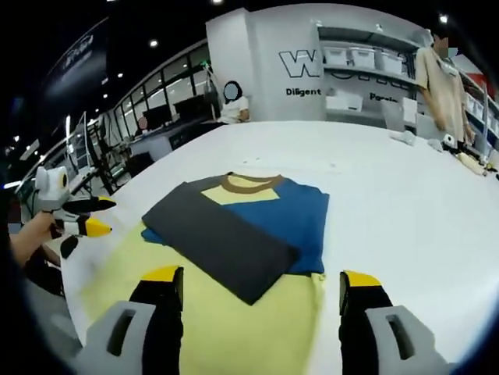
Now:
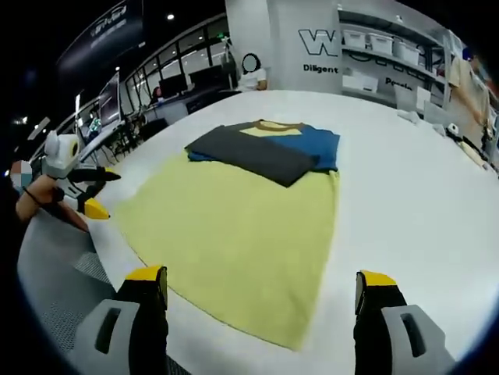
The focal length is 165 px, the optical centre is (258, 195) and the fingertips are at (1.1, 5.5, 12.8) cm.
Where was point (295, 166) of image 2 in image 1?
[263, 270]
